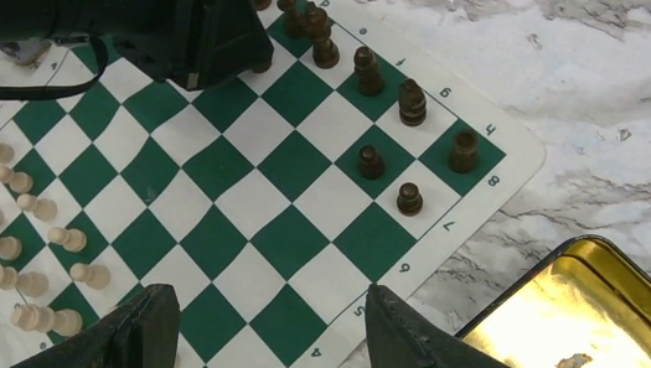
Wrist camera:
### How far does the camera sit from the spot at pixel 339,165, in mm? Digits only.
351

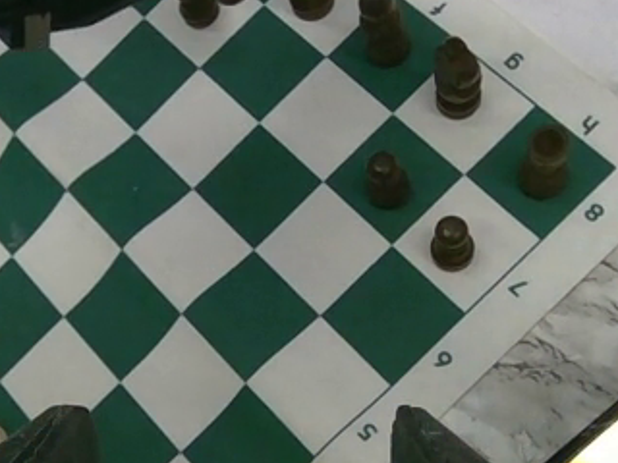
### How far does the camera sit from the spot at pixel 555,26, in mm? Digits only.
328

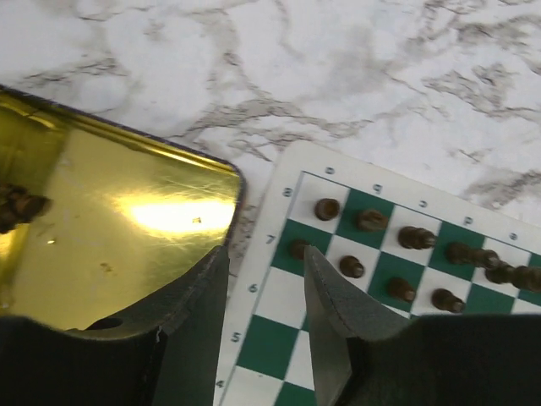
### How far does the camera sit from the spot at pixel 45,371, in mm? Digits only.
39

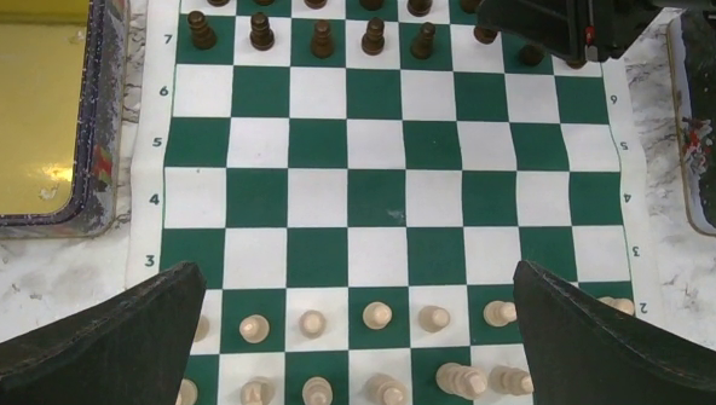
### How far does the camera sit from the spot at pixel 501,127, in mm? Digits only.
353

